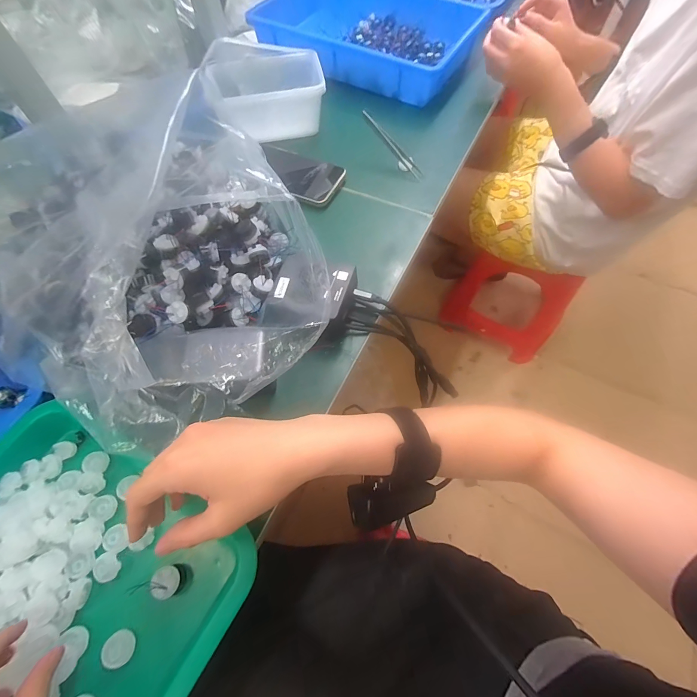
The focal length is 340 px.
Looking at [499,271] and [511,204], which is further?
[499,271]

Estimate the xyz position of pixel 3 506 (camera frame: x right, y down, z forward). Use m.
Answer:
(-0.289, 0.132, 0.283)

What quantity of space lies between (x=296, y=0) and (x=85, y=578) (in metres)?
0.925

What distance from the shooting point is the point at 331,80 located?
0.600m

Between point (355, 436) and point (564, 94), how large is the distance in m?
0.633

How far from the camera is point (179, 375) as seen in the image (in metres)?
0.307

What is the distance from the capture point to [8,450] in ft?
0.975

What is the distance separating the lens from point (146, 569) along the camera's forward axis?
0.272 m

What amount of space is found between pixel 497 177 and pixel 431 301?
534 mm

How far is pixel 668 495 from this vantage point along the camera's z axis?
19.5 centimetres

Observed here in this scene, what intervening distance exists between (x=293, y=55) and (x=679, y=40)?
1.759 ft

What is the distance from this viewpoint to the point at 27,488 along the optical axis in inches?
11.60

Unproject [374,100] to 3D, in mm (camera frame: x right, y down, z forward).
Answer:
(48, -453, 617)

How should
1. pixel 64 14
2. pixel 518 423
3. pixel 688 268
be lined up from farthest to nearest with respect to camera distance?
pixel 688 268 > pixel 64 14 > pixel 518 423

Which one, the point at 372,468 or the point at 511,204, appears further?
the point at 511,204

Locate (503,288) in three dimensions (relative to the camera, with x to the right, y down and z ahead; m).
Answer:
(0.593, -0.230, 1.290)

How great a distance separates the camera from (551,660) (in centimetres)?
31.1

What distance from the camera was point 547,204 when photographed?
0.717 m

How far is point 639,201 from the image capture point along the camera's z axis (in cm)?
52.7

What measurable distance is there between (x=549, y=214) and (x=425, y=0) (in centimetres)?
47.3

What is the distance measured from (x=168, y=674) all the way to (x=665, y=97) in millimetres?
806

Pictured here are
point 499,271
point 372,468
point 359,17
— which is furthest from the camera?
point 499,271

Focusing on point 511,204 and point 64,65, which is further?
point 511,204
